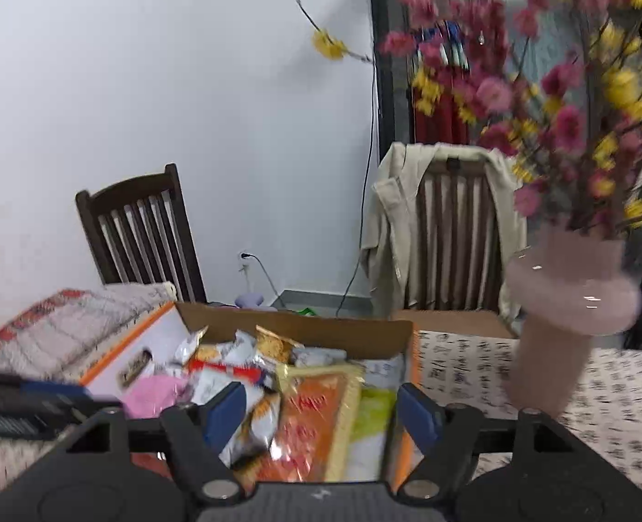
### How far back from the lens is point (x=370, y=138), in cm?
The depth is 159 cm.

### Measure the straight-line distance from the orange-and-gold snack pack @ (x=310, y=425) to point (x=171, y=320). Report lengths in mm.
Roughly 251 mm in a straight line.

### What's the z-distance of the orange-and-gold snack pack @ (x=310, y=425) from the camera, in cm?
About 27 cm.

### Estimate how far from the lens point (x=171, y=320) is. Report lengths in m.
It's roughly 0.42 m from the lens.

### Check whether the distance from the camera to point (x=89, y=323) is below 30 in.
Yes

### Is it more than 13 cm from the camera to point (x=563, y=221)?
Yes

